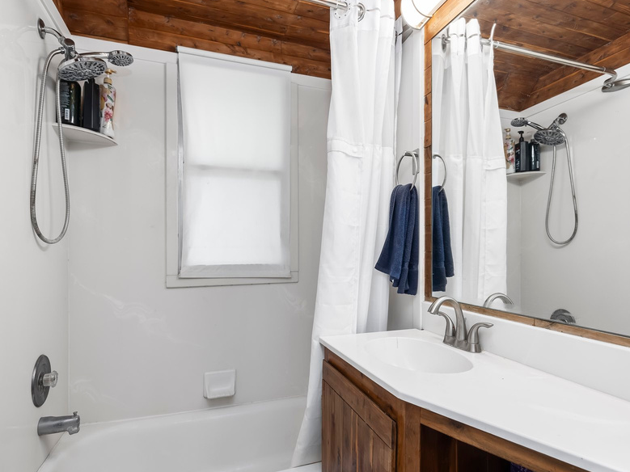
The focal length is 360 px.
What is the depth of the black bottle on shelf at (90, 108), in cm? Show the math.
Edges: (91, 78), (91, 130)
True size: about 22.5 cm
Apparent size = 130 - 78 = 52 px
Depth = focal length * true size / apparent size = 360 * 22.5 / 52 = 155.8 cm
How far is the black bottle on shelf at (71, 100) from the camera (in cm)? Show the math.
Edges: (70, 81), (70, 124)
True size: about 18.4 cm
Apparent size = 124 - 81 = 43 px
Depth = focal length * true size / apparent size = 360 * 18.4 / 43 = 154.0 cm
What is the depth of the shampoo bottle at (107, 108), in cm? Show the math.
Edges: (107, 69), (107, 136)
True size: about 30.8 cm
Apparent size = 136 - 69 = 67 px
Depth = focal length * true size / apparent size = 360 * 30.8 / 67 = 165.5 cm
